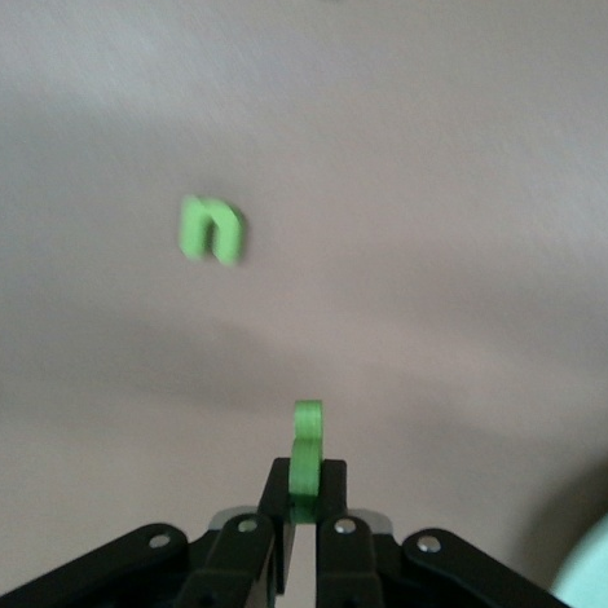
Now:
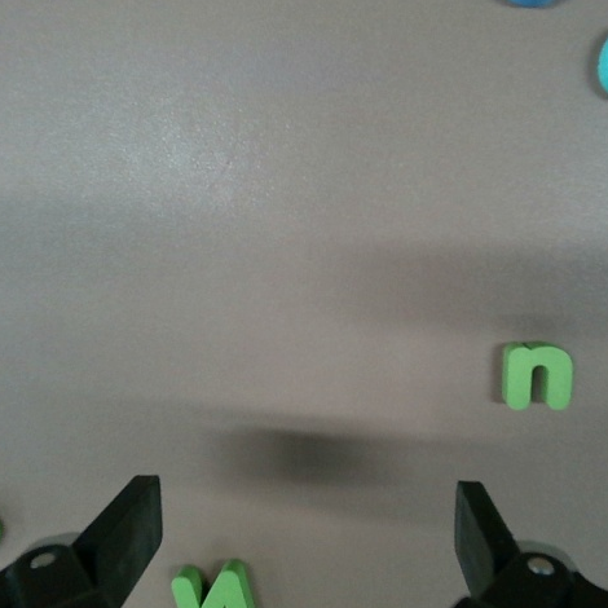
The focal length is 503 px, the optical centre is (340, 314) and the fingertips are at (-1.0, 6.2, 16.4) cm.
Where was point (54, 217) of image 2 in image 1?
out of view
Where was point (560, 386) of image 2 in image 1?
[226, 240]
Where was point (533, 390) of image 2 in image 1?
[205, 243]
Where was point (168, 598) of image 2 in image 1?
out of view
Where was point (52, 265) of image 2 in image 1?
out of view
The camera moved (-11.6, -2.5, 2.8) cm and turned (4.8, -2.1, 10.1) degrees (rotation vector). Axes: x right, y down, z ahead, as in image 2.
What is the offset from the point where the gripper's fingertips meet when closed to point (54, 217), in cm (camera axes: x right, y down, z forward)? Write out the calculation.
Same point in image 1: out of view, so can't triangulate
Depth by eye ≈ 19.0 cm
Right of the camera = (x - centre x) * depth / focal length = (54 - 340) * 19.0 / 503 = -10.8 cm
Down from the camera = (y - centre y) * depth / focal length = (217 - 314) * 19.0 / 503 = -3.7 cm
From the fingertips = (right, down, depth) - fingertips = (-10.8, -3.7, 19.0) - (-1.0, 6.2, 16.4) = (-9.8, -9.9, 2.6) cm
Between the fingers? no
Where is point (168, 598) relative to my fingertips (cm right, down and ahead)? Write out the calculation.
Same point in image 1: out of view, so can't triangulate
Depth by eye ≈ 22.0 cm
Right of the camera ≈ -7.6 cm
Down from the camera ≈ 12.6 cm
From the fingertips = (right, down, depth) - fingertips = (-7.6, 12.6, 22.0) - (-1.0, 6.2, 16.4) = (-6.6, 6.4, 5.6) cm
Between the fingers? no
